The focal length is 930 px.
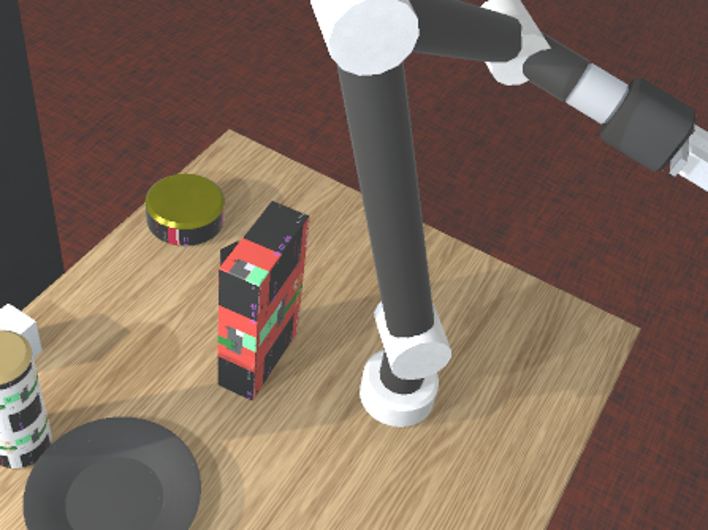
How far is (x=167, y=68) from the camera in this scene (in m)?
2.416

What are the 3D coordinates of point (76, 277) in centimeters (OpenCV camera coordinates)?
(-28.5, 1.3, 95.5)

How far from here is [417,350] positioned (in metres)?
0.795

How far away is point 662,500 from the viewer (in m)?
1.726

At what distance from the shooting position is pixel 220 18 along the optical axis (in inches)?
102.17

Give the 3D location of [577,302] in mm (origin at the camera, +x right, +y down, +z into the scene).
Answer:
(240, 41, 1008)

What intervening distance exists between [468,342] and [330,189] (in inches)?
10.07

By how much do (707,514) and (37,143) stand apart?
1327 mm

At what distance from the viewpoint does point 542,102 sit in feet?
8.188

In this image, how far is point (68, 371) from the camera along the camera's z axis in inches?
34.61

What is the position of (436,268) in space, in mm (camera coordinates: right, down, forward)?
(90, 3, 1019)

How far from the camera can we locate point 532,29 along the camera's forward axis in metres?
0.795

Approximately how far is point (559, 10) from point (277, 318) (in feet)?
7.356

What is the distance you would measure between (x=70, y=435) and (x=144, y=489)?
0.081m

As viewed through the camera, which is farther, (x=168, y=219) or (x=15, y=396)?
(x=168, y=219)

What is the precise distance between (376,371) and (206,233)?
251 mm

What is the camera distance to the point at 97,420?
0.826 metres

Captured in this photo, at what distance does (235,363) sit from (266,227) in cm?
13.5

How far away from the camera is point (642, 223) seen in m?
2.217
